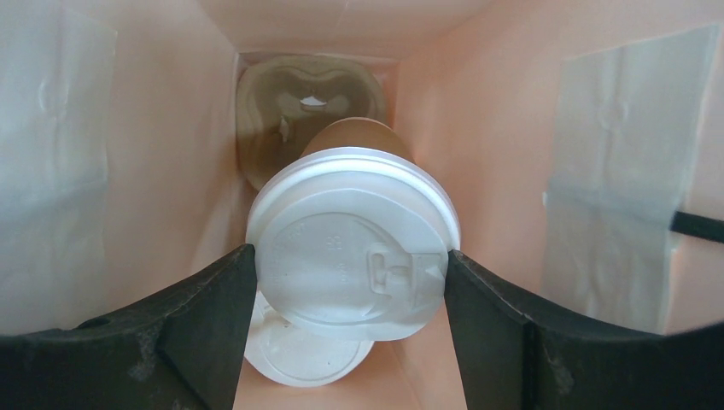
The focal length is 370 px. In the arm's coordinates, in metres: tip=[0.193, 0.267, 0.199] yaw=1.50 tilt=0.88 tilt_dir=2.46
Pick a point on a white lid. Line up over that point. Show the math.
White lid: pixel (353, 231)
Going straight down, the gripper lands at: (350, 254)
Gap right in the picture ≈ -0.008 m
Gap up in the picture ≈ 0.013 m
Picture right, in the arm's axes = (cos(yaw), sin(yaw)) = (cos(1.50), sin(1.50)) = (0.071, 0.997)
Picture up, in the arm's axes = (-sin(yaw), cos(yaw)) = (-0.997, 0.071)
Move = gap right * picture right + gap up * picture up = -0.008 * (0.071, 0.997) + 0.013 * (-0.997, 0.071) = (-0.014, -0.007) m
New position = tip + move = (0.193, 0.267) + (-0.014, -0.007) = (0.179, 0.260) m
Distance to move = sqrt((-0.014)^2 + (-0.007)^2) = 0.016 m
Lined up to begin with (within 0.02 m)? 0.016 < 0.02, so yes
